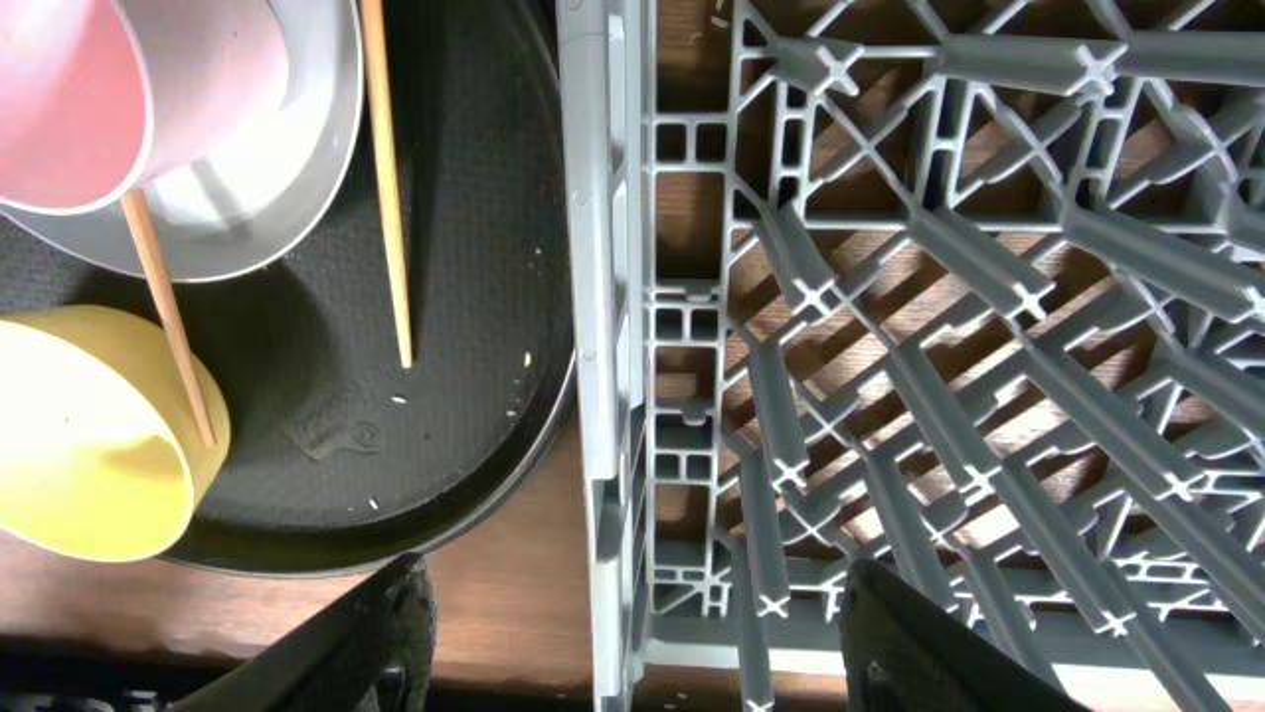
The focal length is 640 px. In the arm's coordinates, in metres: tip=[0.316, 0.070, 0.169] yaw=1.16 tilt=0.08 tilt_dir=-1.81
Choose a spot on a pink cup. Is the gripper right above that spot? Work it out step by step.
Pink cup: pixel (139, 78)
Going straight down, the gripper lands at: (663, 257)
Offset right in the image ≈ -0.135 m
Offset up in the image ≈ 0.067 m
Image right, in the arm's axes = (cos(yaw), sin(yaw)) = (cos(1.16), sin(1.16)) = (0.399, 0.917)
Image up, in the arm's axes = (-sin(yaw), cos(yaw)) = (-0.917, 0.399)
Move = offset right × image right + offset up × image up = -0.135 × (0.399, 0.917) + 0.067 × (-0.917, 0.399) = (-0.115, -0.097) m
New position = tip + move = (0.316, 0.070) + (-0.115, -0.097) = (0.201, -0.027) m
Length of the move = √((-0.115)² + (-0.097)²) = 0.150 m
Lined up (within 0.02 m)? 0.150 ≥ 0.02, so no
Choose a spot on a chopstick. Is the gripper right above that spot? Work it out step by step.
Chopstick: pixel (161, 295)
Going straight down, the gripper lands at: (663, 257)
Offset right in the image ≈ -0.196 m
Offset up in the image ≈ -0.013 m
Image right, in the arm's axes = (cos(yaw), sin(yaw)) = (cos(1.16), sin(1.16)) = (0.399, 0.917)
Image up, in the arm's axes = (-sin(yaw), cos(yaw)) = (-0.917, 0.399)
Move = offset right × image right + offset up × image up = -0.196 × (0.399, 0.917) + (-0.013) × (-0.917, 0.399) = (-0.066, -0.185) m
New position = tip + move = (0.316, 0.070) + (-0.066, -0.185) = (0.250, -0.115) m
Length of the move = √((-0.066)² + (-0.185)²) = 0.196 m
Lined up (within 0.02 m)? 0.196 ≥ 0.02, so no
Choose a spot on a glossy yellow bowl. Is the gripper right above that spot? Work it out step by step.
Glossy yellow bowl: pixel (107, 461)
Going straight down, the gripper lands at: (663, 257)
Offset right in the image ≈ -0.275 m
Offset up in the image ≈ -0.111 m
Image right, in the arm's axes = (cos(yaw), sin(yaw)) = (cos(1.16), sin(1.16)) = (0.399, 0.917)
Image up, in the arm's axes = (-sin(yaw), cos(yaw)) = (-0.917, 0.399)
Move = offset right × image right + offset up × image up = -0.275 × (0.399, 0.917) + (-0.111) × (-0.917, 0.399) = (-0.008, -0.296) m
New position = tip + move = (0.316, 0.070) + (-0.008, -0.296) = (0.308, -0.226) m
Length of the move = √((-0.008)² + (-0.296)²) = 0.296 m
Lined up (within 0.02 m)? 0.296 ≥ 0.02, so no
